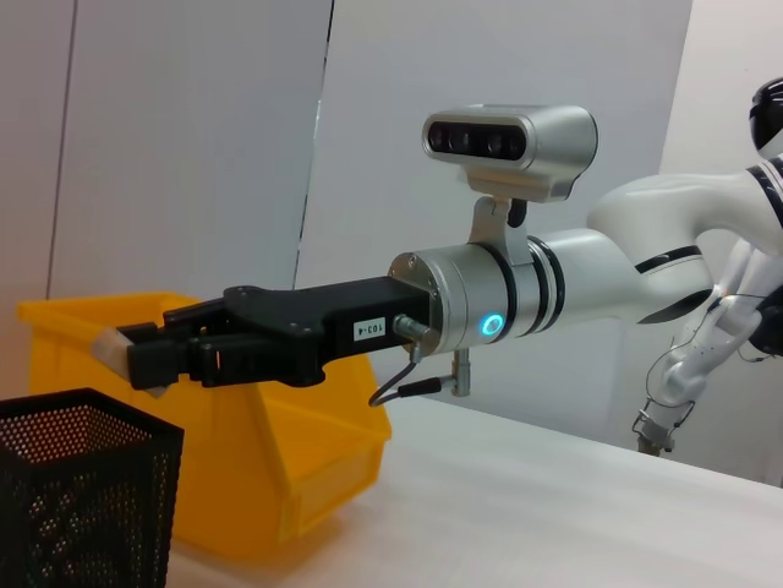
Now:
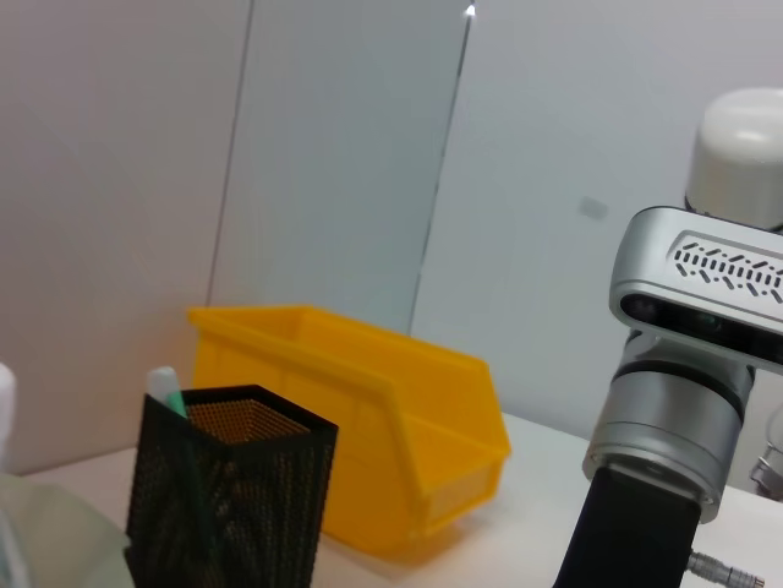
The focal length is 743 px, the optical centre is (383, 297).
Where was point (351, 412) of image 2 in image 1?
[210, 408]
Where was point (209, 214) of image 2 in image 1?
[40, 194]
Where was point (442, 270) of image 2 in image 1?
[321, 245]
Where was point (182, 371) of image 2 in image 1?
[22, 374]
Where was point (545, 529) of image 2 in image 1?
[431, 511]
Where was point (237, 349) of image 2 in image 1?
[77, 346]
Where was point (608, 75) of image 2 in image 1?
[478, 37]
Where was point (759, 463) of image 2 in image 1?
[639, 415]
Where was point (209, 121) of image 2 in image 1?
[32, 87]
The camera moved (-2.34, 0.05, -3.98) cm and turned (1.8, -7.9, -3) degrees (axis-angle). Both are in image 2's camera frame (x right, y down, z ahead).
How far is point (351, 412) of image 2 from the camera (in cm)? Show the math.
Same point in image 1: (210, 408)
Lens distortion: small
With the camera's turn undone = (210, 408) rotated by (-1.8, 7.9, 3) degrees = (309, 423)
Parallax in x = 309 - 351 = -42 px
Pixels from centre = 309 - 383 = -74 px
Depth = (focal length · move right - pixels from centre · move ahead) / parallax = (743 · (-2.34) - (-74) · (-3.98)) / (-42) = (-1738.62 - 294.52) / (-42) = -2033.14 / (-42) = 48.4 cm
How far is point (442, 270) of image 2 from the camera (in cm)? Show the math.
Same point in image 1: (321, 245)
Lens distortion: small
With the camera's turn undone = (321, 245) rotated by (-1.8, 7.9, 3) degrees = (426, 268)
Parallax in x = 426 - 442 = -16 px
Pixels from centre = 426 - 383 = 43 px
Depth = (focal length · move right - pixels from centre · move ahead) / parallax = (743 · (-2.34) - 43 · (-3.98)) / (-16) = (-1738.62 - (-171.14)) / (-16) = -1567.48 / (-16) = 98.0 cm
